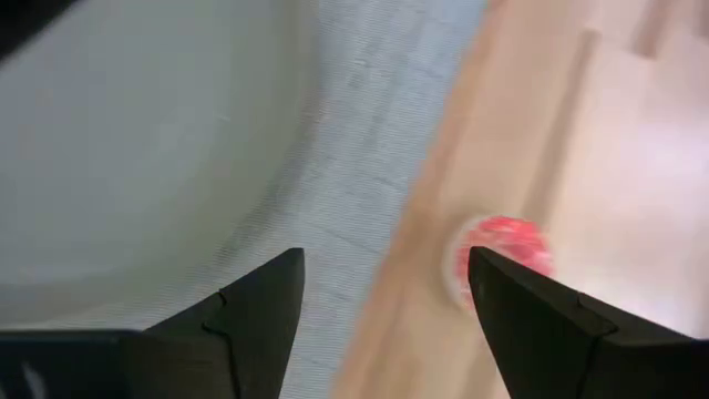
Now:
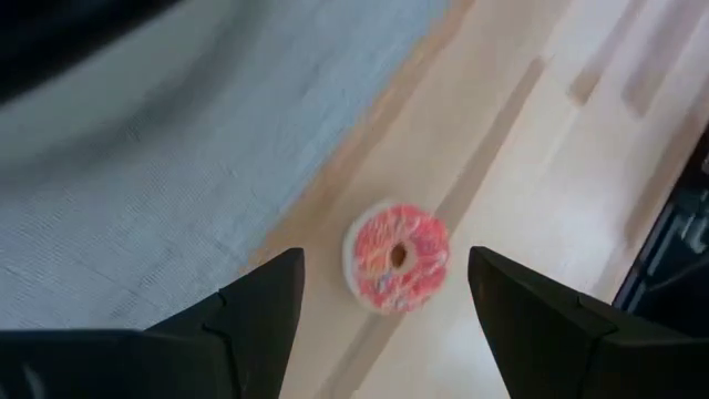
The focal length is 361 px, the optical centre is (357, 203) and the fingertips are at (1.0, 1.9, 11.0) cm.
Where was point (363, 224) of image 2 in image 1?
[455, 246]
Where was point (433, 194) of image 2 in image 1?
[515, 196]
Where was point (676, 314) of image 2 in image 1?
out of view
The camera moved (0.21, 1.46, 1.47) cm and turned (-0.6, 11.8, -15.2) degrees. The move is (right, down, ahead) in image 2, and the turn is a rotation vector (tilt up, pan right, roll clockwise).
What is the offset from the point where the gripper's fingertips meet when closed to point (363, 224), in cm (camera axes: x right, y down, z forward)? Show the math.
Same point in image 1: (455, 246)
Lens distortion: small
With the camera's turn undone = (455, 246) rotated by (0.6, -11.8, 15.2) degrees = (366, 255)
Shift in y = 255 - 224 = 31 px
Pixels from centre = 255 - 203 = 52 px
Depth = (focal length * move down - pixels from centre * move ahead) / shift = (361 * 1.46 - 52 * 1.47) / 31 = (527.06 - 76.44) / 31 = 450.62 / 31 = 14.5 cm
Right of the camera = (x - centre x) * depth / focal length = (363 - 357) * 14.5 / 361 = 0.2 cm
Down from the camera = (y - centre y) * depth / focal length = (224 - 203) * 14.5 / 361 = 0.8 cm
Offset = (right, down, depth) - fingertips = (0.2, 0.8, 14.5) - (1.0, 1.9, 11.0) = (-0.8, -1.1, 3.5) cm
Is that point where the fingertips would close? no
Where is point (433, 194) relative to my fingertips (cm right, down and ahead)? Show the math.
Same point in image 1: (515, 196)
Lens distortion: small
With the camera's turn undone = (515, 196) rotated by (0.6, -11.8, 15.2) degrees = (431, 222)
Shift in y = 222 - 194 = 28 px
Pixels from centre = 222 - 203 = 19 px
Depth = (focal length * move down - pixels from centre * move ahead) / shift = (361 * 1.46 - 19 * 1.47) / 28 = (527.06 - 27.93) / 28 = 499.13 / 28 = 17.8 cm
Right of the camera = (x - centre x) * depth / focal length = (433 - 357) * 17.8 / 361 = 3.7 cm
Down from the camera = (y - centre y) * depth / focal length = (194 - 203) * 17.8 / 361 = -0.4 cm
Offset = (right, down, depth) - fingertips = (3.7, -0.4, 17.8) - (1.0, 1.9, 11.0) = (2.7, -2.3, 6.8) cm
Is that point where the fingertips would close? no
